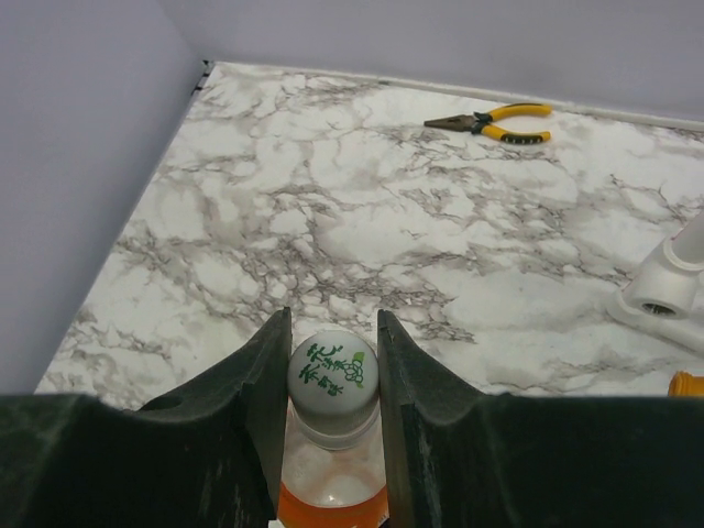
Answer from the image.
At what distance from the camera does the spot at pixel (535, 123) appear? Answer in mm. 565
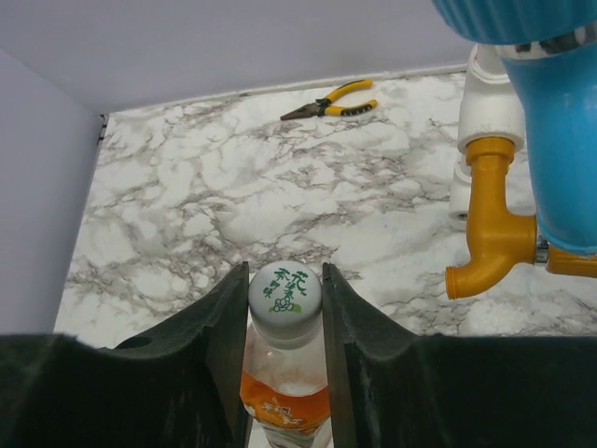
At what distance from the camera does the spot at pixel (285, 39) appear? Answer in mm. 569
